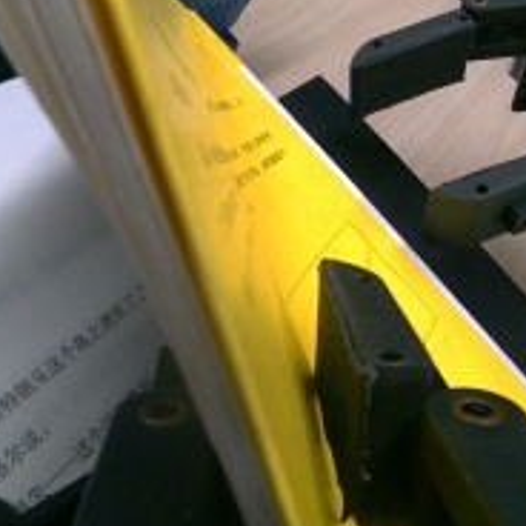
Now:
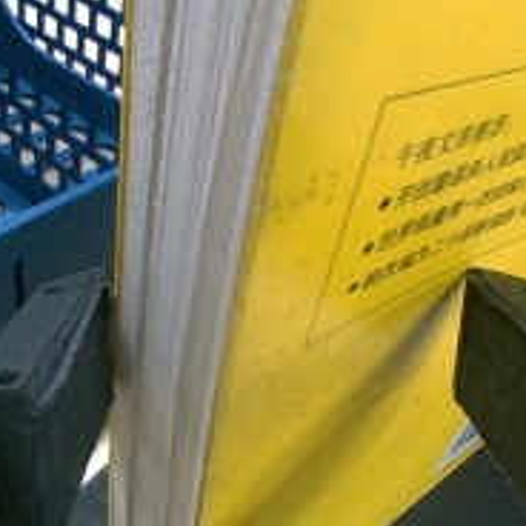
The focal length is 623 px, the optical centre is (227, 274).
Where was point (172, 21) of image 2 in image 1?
moved
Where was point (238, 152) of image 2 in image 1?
moved
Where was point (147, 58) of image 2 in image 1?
moved
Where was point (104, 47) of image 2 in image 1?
out of view
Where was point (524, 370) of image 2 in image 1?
on the gripper
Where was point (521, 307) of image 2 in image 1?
on the gripper
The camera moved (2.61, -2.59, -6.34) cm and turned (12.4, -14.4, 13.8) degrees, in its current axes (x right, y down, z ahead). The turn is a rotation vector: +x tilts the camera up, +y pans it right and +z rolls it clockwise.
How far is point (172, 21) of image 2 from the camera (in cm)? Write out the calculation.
In image 1: it moved, so can't triangulate
Estimated depth ≈ 6.2 cm
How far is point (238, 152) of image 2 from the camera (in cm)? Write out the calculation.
In image 1: it moved, so can't triangulate
Estimated depth ≈ 5.8 cm
